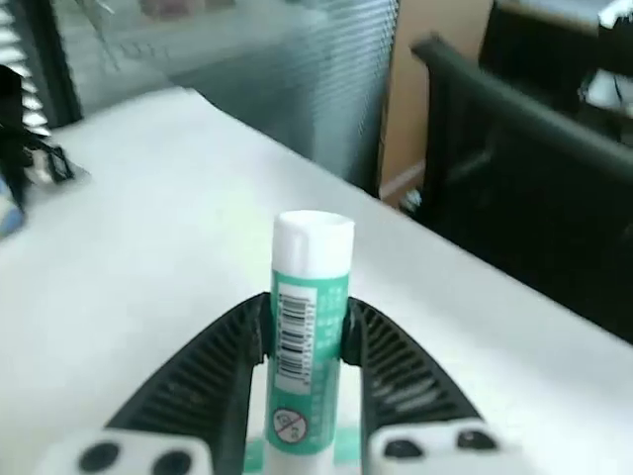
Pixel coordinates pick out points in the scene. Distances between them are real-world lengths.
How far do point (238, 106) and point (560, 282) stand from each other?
0.671m

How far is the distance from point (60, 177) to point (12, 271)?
123mm

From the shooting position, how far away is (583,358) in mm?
407

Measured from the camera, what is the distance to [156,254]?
45.4cm

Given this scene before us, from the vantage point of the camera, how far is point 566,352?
409 mm

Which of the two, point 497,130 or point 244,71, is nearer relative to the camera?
point 497,130

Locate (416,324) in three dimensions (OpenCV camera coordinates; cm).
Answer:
(8.4, 8.1, 41.7)

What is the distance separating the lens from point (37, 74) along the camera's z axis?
0.579 m

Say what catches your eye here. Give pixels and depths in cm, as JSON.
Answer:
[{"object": "dark chair", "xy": [514, 157], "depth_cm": 47.1}, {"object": "glue stick", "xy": [307, 317], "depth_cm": 12.5}]

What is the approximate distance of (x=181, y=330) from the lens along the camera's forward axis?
0.395 m

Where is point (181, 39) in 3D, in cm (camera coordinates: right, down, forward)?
(-24.1, -33.0, 74.5)

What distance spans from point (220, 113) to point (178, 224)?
22.8cm

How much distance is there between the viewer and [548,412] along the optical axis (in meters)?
0.369

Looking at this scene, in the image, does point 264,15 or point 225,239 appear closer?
point 225,239

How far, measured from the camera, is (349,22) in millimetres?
1015

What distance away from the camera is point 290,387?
0.130 m

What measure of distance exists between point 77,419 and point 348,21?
3.121 feet

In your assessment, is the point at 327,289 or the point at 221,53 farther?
the point at 221,53
